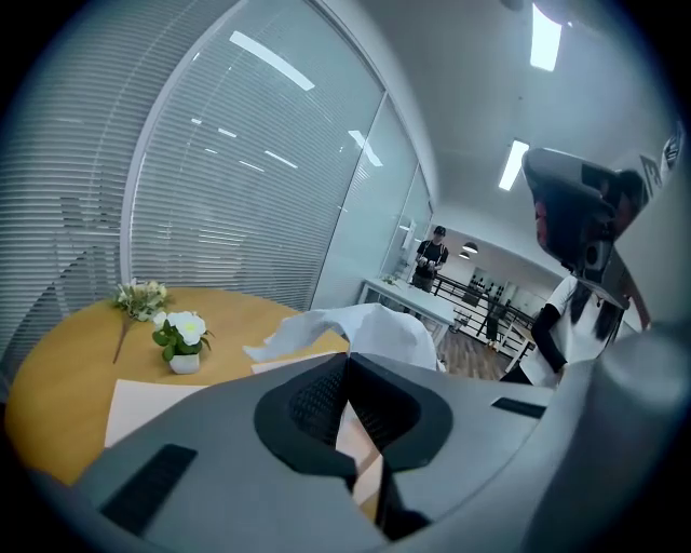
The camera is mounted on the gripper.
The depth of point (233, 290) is 0.74 m.
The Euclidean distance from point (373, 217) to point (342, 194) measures 0.52 m.
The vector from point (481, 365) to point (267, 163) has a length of 3.59 m.
